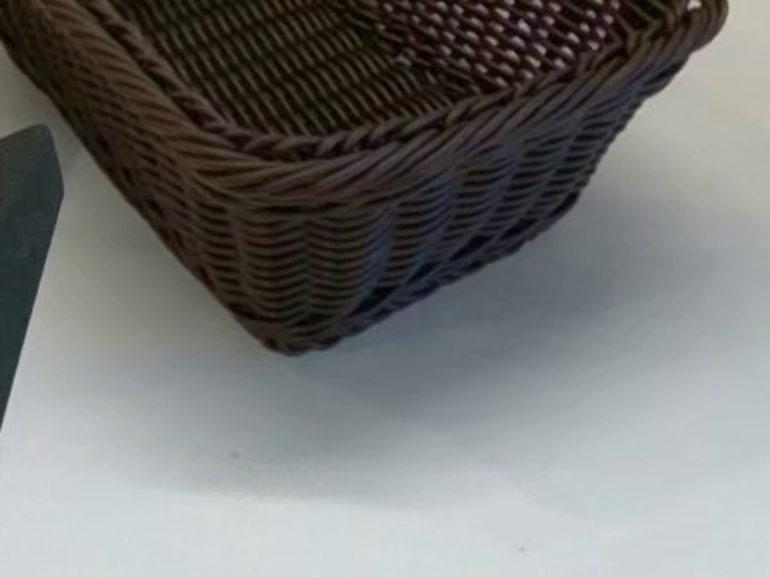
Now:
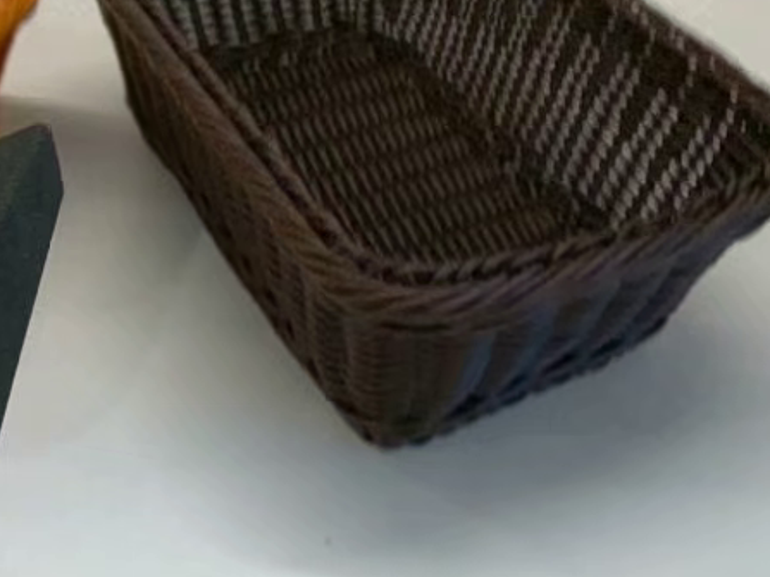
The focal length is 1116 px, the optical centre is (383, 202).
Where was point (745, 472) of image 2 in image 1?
[669, 343]
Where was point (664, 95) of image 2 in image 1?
out of view
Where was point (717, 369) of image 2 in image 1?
[633, 242]
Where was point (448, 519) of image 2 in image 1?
[363, 419]
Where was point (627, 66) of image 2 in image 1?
out of view
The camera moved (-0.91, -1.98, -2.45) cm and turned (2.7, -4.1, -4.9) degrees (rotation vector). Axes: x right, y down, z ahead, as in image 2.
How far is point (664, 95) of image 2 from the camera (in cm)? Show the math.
In image 1: out of view, so can't triangulate
Estimated depth ≈ 39.9 cm
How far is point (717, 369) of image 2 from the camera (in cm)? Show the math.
In image 1: (633, 242)
Lens distortion: small
Without the rotation = (633, 242) rotated by (-2.7, 4.1, 4.9) degrees = (713, 321)
Parallax in y = 321 − 369 = -48 px
Pixels from centre = 321 − 202 = 119 px
Depth = (focal length × move down − pixels from centre × move ahead) ÷ parallax = (1116 × (-1.98) − 119 × (-2.45)) ÷ (-48) = (-2209.68 − (-291.55)) ÷ (-48) = -1918.13 ÷ (-48) = 40.0 cm
